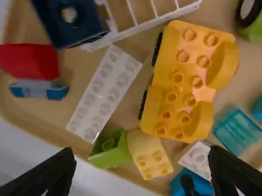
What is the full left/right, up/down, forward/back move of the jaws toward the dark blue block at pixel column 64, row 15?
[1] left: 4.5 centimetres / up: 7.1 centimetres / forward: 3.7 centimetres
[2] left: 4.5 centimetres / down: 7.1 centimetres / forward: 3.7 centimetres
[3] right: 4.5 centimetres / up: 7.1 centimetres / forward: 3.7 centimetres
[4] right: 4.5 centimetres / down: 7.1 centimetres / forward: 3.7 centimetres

[1]

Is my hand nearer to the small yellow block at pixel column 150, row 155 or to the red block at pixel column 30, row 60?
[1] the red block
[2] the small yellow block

[2]

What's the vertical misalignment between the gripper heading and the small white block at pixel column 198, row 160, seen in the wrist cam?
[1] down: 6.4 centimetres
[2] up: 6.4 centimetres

[1]

